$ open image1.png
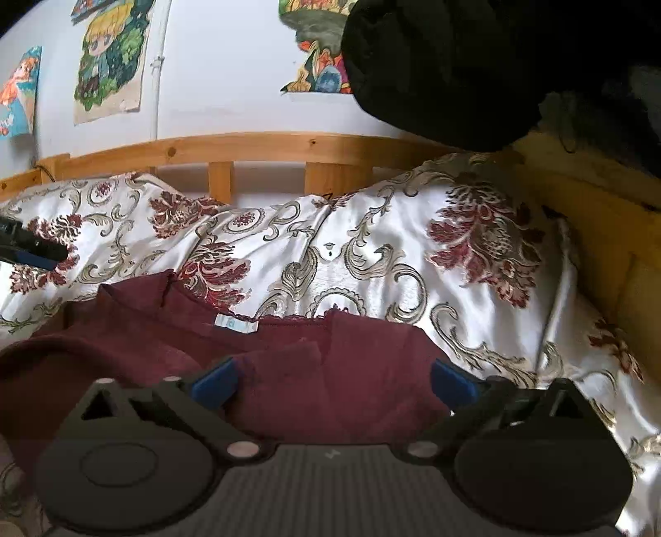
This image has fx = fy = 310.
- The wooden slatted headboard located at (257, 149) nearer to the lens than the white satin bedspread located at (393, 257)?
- no
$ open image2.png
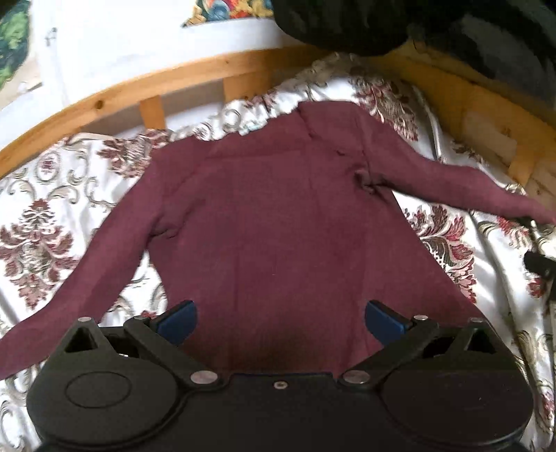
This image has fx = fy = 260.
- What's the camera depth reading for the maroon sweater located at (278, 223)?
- 33.9 cm
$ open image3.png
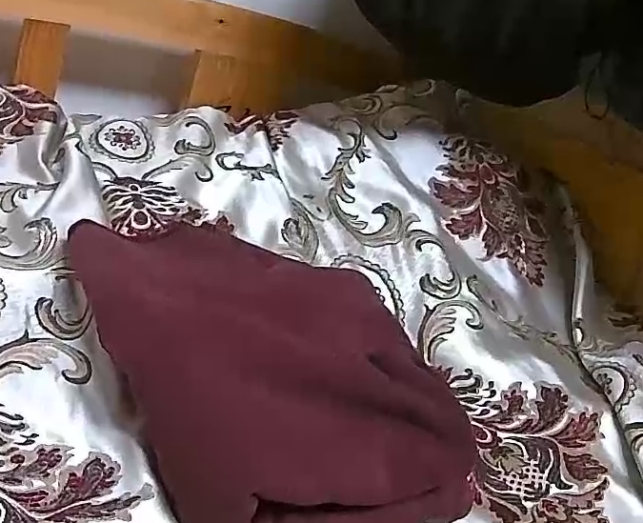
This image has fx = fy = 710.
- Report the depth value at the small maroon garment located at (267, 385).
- 39.6 cm
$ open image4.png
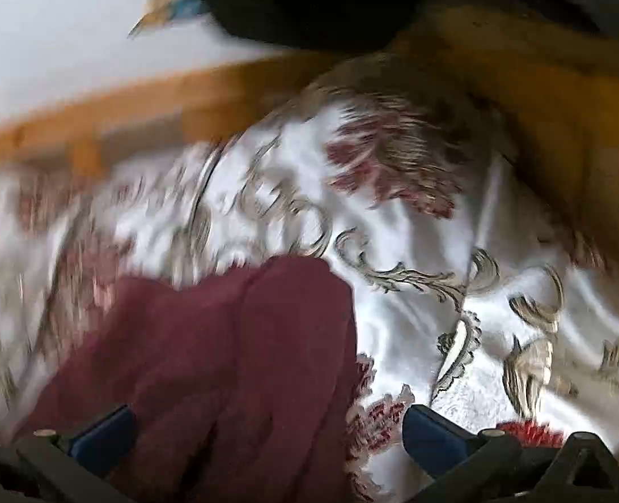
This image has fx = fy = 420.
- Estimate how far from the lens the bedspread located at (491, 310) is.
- 21.0 cm
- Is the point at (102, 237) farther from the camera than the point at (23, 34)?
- no
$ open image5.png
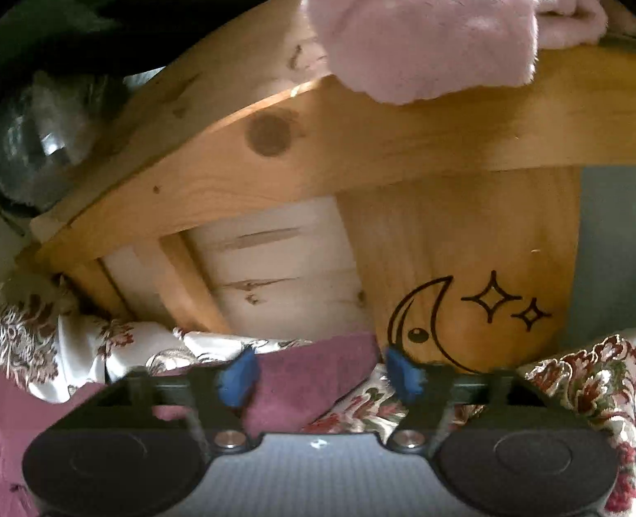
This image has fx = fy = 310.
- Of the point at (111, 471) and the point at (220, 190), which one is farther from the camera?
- the point at (220, 190)
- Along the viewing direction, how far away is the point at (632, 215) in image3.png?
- 70.3 cm
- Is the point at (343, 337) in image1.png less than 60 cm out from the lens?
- yes
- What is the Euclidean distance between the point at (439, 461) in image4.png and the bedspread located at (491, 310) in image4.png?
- 13.1 cm
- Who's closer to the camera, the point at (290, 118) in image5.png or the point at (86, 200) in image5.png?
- the point at (290, 118) in image5.png
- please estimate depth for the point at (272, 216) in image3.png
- 59.6 cm
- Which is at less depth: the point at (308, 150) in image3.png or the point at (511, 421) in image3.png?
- the point at (511, 421) in image3.png
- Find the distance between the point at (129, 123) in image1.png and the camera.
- 52.4 cm
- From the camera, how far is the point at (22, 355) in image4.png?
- 30.5 cm
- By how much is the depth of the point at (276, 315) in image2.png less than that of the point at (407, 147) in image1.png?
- 23.9 cm
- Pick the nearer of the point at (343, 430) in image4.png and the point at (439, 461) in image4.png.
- the point at (439, 461) in image4.png
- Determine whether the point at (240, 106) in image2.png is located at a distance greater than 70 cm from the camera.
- no
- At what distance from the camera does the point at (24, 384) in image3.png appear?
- 37.1 cm
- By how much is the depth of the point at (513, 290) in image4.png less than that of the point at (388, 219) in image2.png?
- 10.9 cm
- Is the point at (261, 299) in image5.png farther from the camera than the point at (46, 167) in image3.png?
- no
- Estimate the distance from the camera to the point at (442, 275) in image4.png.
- 30.1 cm
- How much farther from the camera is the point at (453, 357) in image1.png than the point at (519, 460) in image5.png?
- 19.1 cm
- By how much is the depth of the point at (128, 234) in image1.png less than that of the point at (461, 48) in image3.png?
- 15.4 cm
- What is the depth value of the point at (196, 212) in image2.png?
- 33.5 cm
